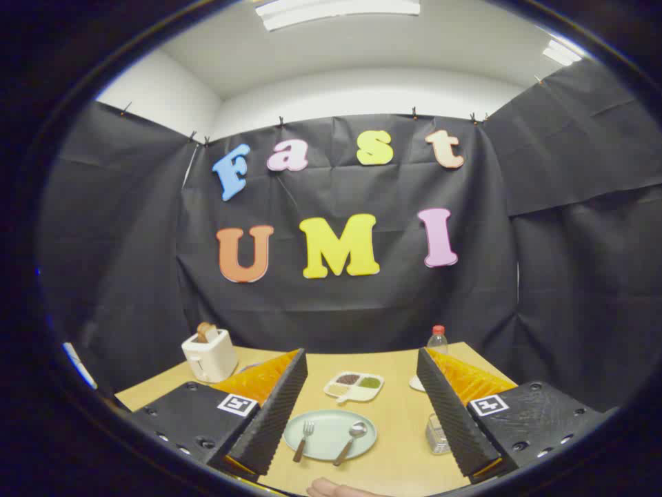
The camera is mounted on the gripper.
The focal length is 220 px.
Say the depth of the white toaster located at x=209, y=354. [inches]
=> Around 20.4 in.
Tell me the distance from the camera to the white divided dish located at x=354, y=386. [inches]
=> Somewhere near 20.6 in.
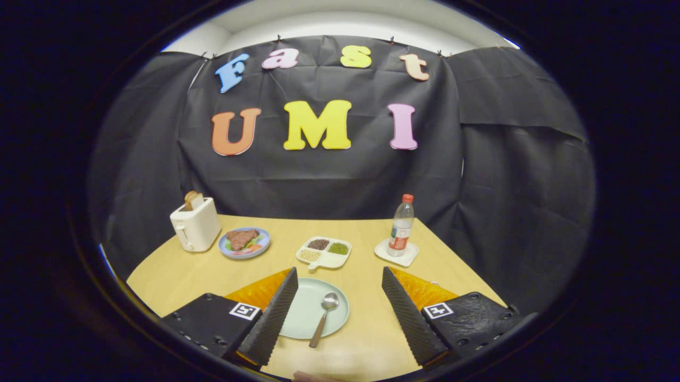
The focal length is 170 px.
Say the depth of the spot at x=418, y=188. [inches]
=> Around 37.9 in.
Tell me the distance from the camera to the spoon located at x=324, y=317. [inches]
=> Somewhere near 10.1 in.
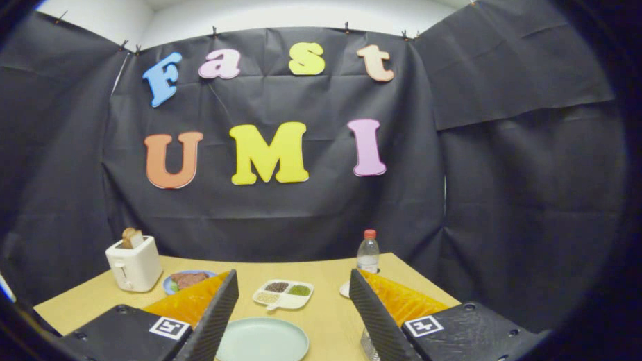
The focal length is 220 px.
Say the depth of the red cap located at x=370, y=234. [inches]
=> Around 22.8 in.
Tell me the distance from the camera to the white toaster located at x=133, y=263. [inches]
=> Somewhere near 16.1 in.
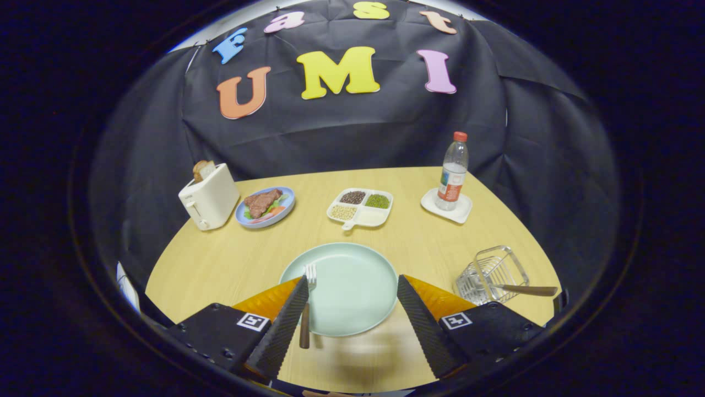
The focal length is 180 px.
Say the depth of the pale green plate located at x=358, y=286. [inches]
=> Around 10.6 in.
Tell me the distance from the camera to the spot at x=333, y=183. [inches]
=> Somewhere near 24.9 in.
